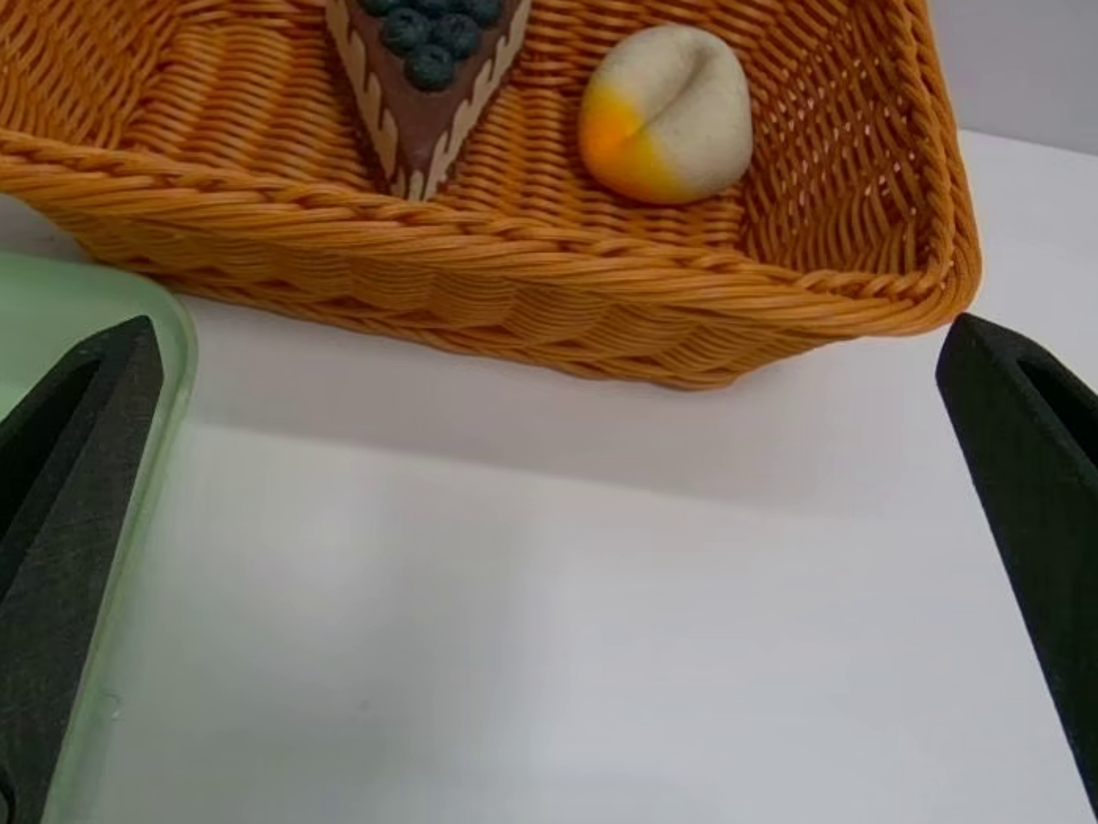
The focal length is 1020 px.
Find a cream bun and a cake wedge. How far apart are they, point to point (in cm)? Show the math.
Cream bun: pixel (665, 113), depth: about 35.3 cm
Cake wedge: pixel (427, 57), depth: about 32.7 cm
Gap across the image: about 8.3 cm
Depth gap = 35.3 - 32.7 = 2.6 cm
Distance = sqrt(gap across the image^2 + depth gap^2) = sqrt(8.3^2 + 2.6^2) = 8.7 cm
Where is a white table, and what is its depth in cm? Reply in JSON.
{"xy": [545, 638], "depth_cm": 28.9}
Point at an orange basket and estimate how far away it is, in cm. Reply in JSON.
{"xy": [452, 262], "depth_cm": 25.4}
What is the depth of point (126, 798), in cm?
25.1
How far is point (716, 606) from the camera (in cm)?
30.3
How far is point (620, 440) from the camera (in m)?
0.33
